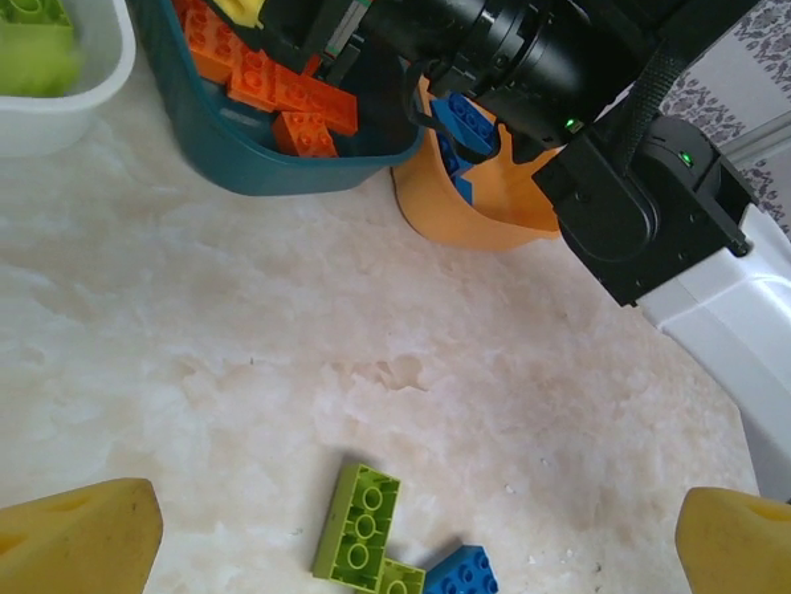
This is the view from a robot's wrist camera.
With respect to the gripper tips, the lateral displacement of the white plastic tub at column 36, row 125 is 16.8 cm left.
With respect to the fingers, the lime green brick at column 351, row 546 is located on the left.
Lining the jaws up with the blue brick at column 460, row 585 requires a translation of 2.7 cm right and 22.3 cm down.
In tool coordinates, the vertical delta from the gripper's pointing axis to the white plastic tub at column 36, row 125 is 4.9 cm up.
